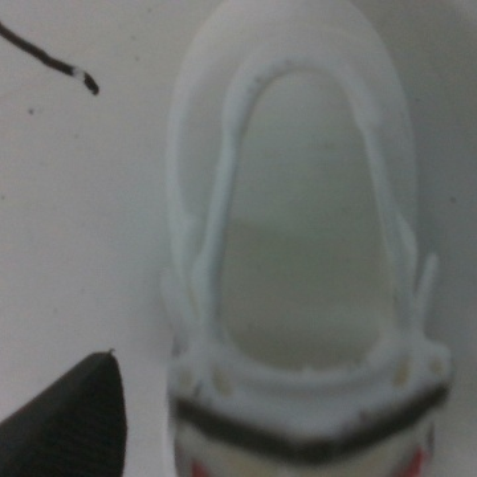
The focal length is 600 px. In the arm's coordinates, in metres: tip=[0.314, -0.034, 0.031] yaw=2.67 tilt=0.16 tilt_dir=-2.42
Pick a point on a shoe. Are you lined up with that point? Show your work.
Shoe: pixel (300, 252)
Going straight down, the gripper lands at: (311, 385)
Offset right in the image: about 0.000 m
Offset up in the image: about 0.022 m
Image right, in the arm's axes = (cos(yaw), sin(yaw)) = (cos(2.67), sin(2.67)) = (-0.891, 0.454)
Image up, in the arm's axes = (-sin(yaw), cos(yaw)) = (-0.454, -0.891)
Move = offset right * image right + offset up * image up = 0.000 * (-0.891, 0.454) + 0.022 * (-0.454, -0.891) = (-0.010, -0.020) m
Goal = tip + move = (0.314, -0.034) + (-0.010, -0.020) = (0.304, -0.054) m
Length of the move = sqrt((-0.010)^2 + (-0.020)^2) = 0.022 m
Lined up (within 0.02 m)? 0.022 >= 0.02, so no
